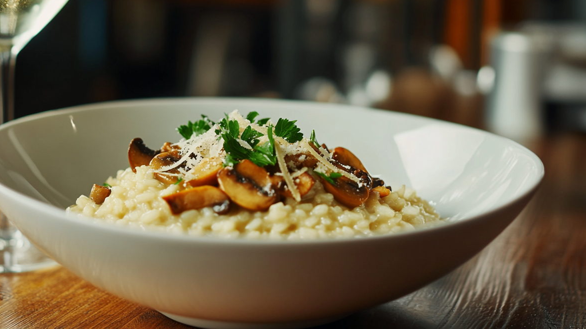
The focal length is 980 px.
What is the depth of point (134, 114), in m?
0.512
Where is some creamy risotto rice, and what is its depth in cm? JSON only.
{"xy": [248, 223], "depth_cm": 38.4}
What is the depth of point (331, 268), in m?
0.328
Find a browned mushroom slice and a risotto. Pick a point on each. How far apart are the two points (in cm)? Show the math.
Browned mushroom slice: at (198, 199), depth: about 38.6 cm
Risotto: at (250, 186), depth: about 38.3 cm
Difference in the image plane: about 2.1 cm
Depth difference = 38.6 - 38.3 = 0.3 cm
Total distance = sqrt(difference in the image plane^2 + depth difference^2) = sqrt(2.1^2 + 0.3^2) = 2.1 cm
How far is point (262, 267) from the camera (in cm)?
32.4
